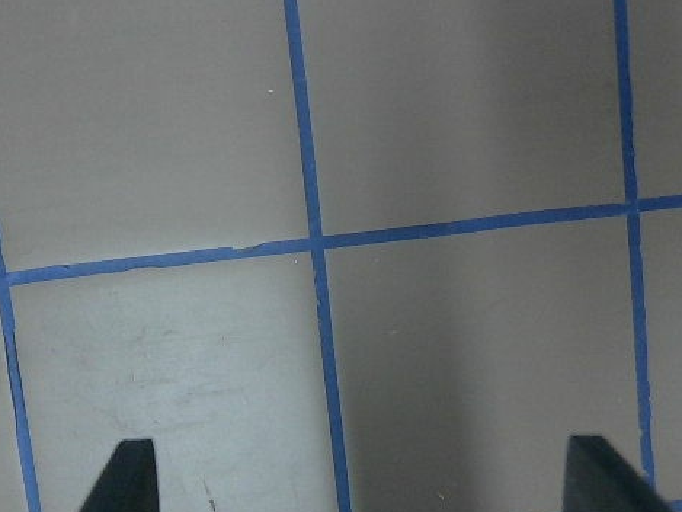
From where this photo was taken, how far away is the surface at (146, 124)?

49.5cm

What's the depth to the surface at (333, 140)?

50.6cm

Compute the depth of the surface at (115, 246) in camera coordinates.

49.3cm

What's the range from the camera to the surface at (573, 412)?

51.7cm

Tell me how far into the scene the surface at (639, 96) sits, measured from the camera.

52.7cm

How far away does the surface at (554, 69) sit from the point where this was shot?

51.9cm

